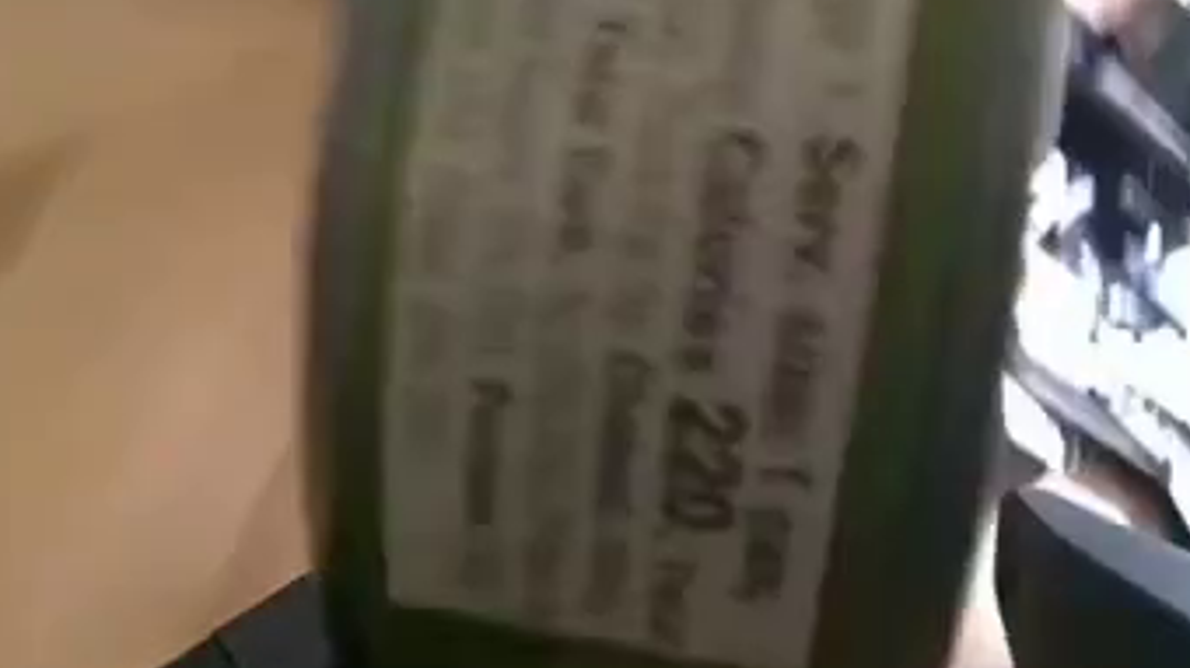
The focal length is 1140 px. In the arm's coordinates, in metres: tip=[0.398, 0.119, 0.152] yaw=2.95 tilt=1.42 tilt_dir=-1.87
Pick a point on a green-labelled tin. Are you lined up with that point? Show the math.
Green-labelled tin: pixel (691, 113)
Where the gripper would land if it went straight down: below the picture
Gap right in the picture: about -0.036 m
Gap up in the picture: about -0.024 m (measured parallel to the ground, though from here the point appears above the landing spot)
Picture right, in the arm's axes = (cos(yaw), sin(yaw)) = (cos(2.95), sin(2.95)) = (-0.982, 0.190)
Picture up, in the arm's axes = (-sin(yaw), cos(yaw)) = (-0.190, -0.982)
Move = gap right * picture right + gap up * picture up = -0.036 * (-0.982, 0.190) + (-0.024) * (-0.190, -0.982) = (0.040, 0.017) m
New position = tip + move = (0.398, 0.119) + (0.040, 0.017) = (0.438, 0.136) m
Distance to move = sqrt(0.040^2 + 0.017^2) = 0.043 m
Lined up (within 0.02 m)? 0.043 >= 0.02, so no
